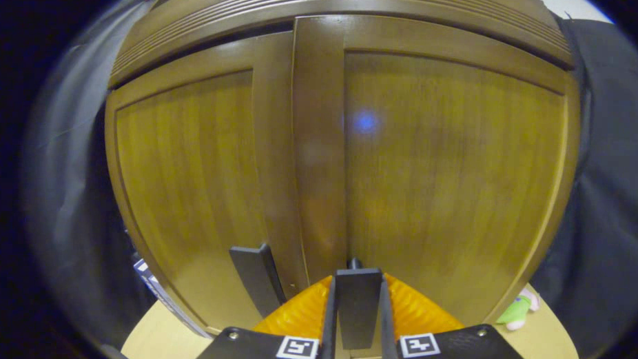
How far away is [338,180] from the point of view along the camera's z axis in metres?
0.138

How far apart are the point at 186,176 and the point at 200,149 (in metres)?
0.034

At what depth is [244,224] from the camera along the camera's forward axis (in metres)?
0.175

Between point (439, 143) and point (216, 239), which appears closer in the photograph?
point (439, 143)

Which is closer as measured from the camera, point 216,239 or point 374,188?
point 374,188

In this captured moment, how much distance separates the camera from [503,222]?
0.454 ft

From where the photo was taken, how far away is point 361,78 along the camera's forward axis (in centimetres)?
12.0

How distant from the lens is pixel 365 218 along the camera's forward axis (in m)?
0.152

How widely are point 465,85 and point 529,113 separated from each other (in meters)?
0.066

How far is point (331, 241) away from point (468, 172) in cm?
11.5

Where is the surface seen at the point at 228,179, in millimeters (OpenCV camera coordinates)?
(-71, -1, 163)

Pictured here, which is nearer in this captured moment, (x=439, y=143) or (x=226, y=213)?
(x=439, y=143)

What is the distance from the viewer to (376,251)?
0.160 metres

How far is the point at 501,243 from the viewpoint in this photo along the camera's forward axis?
5.73 inches

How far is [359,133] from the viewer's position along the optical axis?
0.132m

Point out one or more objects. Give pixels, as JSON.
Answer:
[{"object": "shoe cabinet", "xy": [341, 128]}]

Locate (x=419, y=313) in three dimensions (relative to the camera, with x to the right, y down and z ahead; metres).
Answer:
(0.047, 0.076, 0.082)

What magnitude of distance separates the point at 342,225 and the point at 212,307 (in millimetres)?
275
